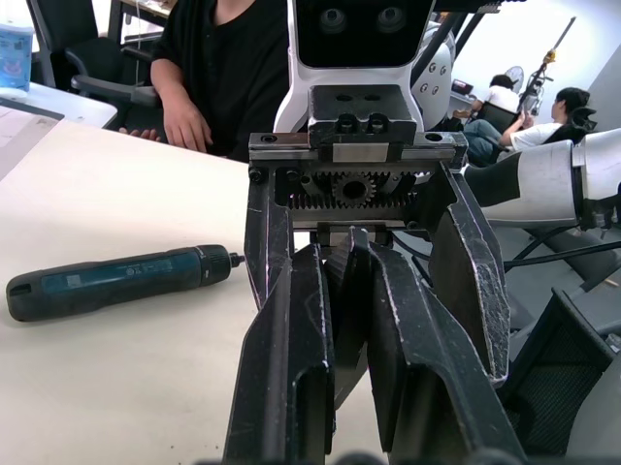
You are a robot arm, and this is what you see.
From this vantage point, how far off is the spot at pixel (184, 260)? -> Seen from the camera, the spot at pixel (184, 260) lies at a depth of 0.324 metres.
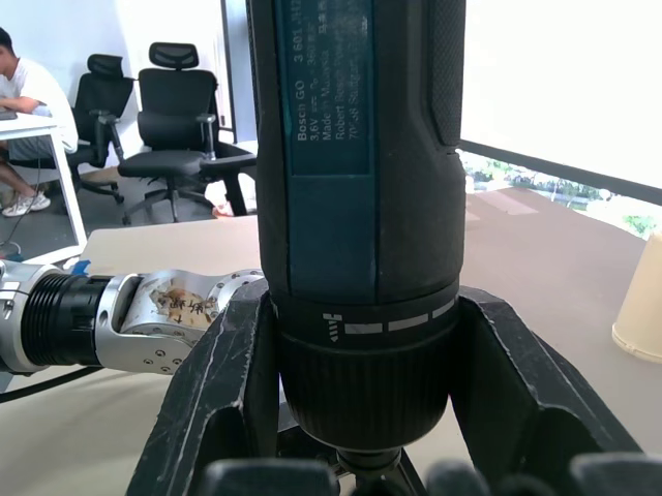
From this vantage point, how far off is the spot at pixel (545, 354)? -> Seen from the camera, the spot at pixel (545, 354) lies at a depth of 0.063 metres.
